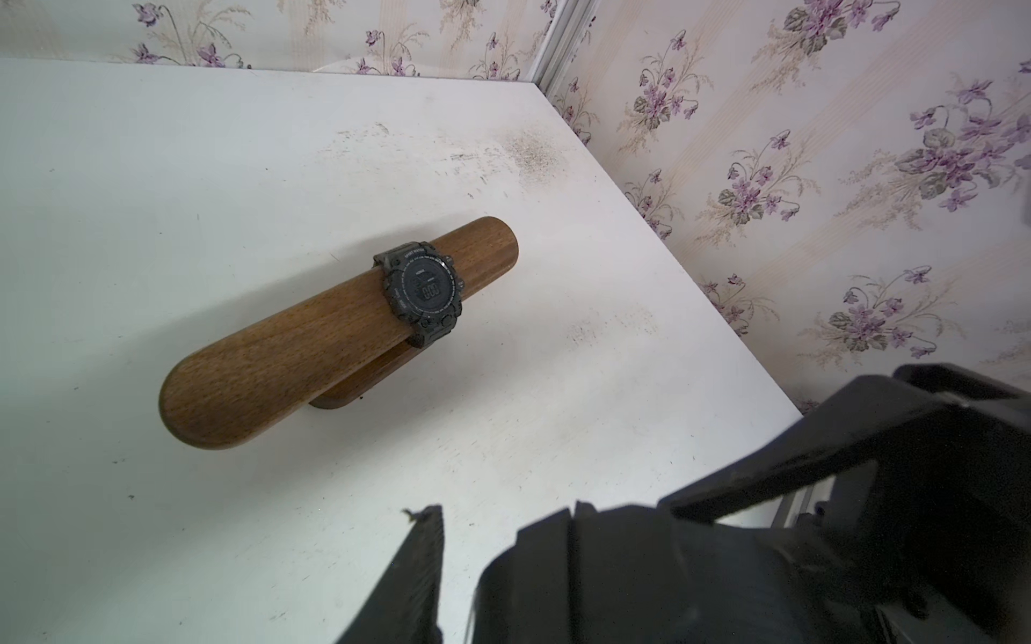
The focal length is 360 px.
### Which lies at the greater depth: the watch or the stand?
the watch

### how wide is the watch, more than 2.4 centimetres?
yep

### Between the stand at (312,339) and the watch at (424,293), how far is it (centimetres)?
7.1 centimetres

